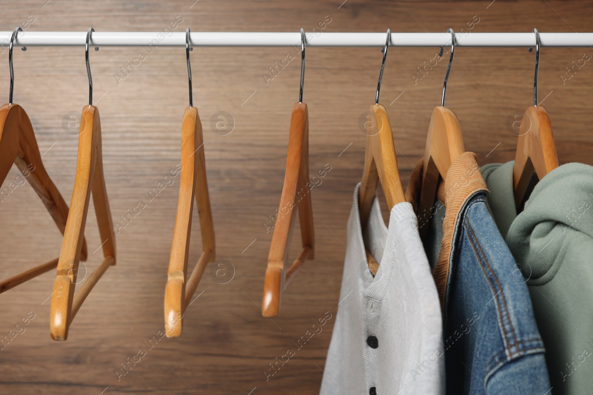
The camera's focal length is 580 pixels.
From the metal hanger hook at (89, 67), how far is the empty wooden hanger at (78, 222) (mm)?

Estimated: 126 mm.

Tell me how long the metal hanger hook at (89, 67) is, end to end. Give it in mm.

I'd put the metal hanger hook at (89, 67) at 63 mm.

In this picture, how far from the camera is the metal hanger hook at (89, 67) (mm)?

Close to 464 mm.

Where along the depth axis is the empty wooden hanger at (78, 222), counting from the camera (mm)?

Approximately 434 mm.

